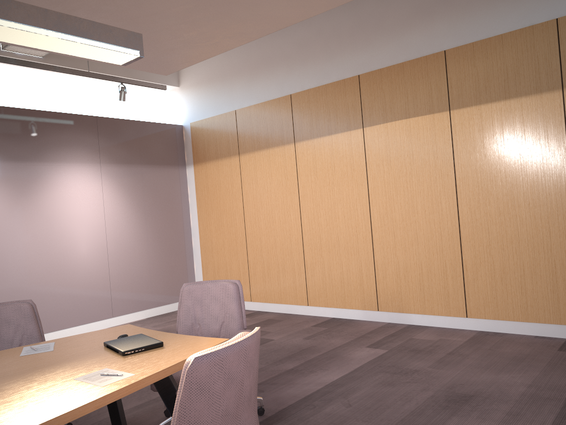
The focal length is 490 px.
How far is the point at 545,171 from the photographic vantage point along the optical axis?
15.6ft

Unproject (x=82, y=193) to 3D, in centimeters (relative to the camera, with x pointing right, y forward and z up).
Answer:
(-280, 683, 26)

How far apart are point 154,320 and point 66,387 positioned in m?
5.34

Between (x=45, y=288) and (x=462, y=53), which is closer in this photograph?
(x=462, y=53)

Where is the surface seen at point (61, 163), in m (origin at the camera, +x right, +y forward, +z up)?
(-3.00, 6.64, 0.66)

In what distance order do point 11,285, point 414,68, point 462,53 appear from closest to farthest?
point 462,53
point 414,68
point 11,285

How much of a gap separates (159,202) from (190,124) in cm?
141

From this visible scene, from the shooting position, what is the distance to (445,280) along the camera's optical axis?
545cm

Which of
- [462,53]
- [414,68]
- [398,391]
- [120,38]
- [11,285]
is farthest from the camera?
[11,285]

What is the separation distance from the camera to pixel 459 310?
17.6 ft

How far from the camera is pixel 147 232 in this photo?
7.60 m

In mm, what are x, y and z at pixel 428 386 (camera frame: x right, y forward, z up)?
(1118, 3777, -1339)

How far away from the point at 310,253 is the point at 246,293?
142 centimetres

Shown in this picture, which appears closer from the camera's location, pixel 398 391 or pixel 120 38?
pixel 120 38

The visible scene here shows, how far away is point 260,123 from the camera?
7111 millimetres

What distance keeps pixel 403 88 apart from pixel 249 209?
2896 millimetres

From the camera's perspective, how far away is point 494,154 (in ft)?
16.5

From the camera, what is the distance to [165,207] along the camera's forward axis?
25.9 feet

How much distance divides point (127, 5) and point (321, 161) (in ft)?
10.9

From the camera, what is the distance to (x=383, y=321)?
598 centimetres

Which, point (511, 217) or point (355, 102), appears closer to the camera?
point (511, 217)

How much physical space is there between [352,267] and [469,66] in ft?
8.84

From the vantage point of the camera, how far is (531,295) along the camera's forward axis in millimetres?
4886
